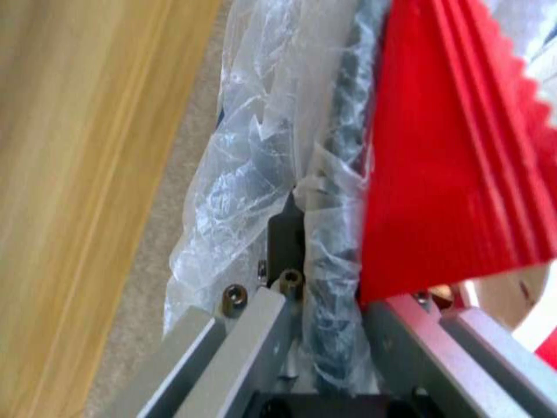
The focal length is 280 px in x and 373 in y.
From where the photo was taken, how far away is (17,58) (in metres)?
0.32

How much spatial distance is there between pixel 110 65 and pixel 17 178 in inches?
6.21

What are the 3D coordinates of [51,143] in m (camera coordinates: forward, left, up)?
(0.340, 0.273, 0.061)

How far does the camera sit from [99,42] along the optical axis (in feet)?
1.10

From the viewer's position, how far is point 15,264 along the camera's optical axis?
34.0 cm

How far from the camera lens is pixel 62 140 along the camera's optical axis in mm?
339

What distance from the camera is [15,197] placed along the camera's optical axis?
34.4cm

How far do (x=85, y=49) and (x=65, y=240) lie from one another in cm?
17.3

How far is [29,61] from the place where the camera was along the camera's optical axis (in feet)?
1.04

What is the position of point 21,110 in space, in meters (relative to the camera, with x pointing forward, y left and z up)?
(0.343, 0.313, 0.091)

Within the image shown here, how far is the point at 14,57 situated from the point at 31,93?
0.03m

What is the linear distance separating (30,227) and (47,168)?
2.29 inches

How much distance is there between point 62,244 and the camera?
33.7 cm

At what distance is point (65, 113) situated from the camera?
1.109ft

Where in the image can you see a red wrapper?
[452,162]
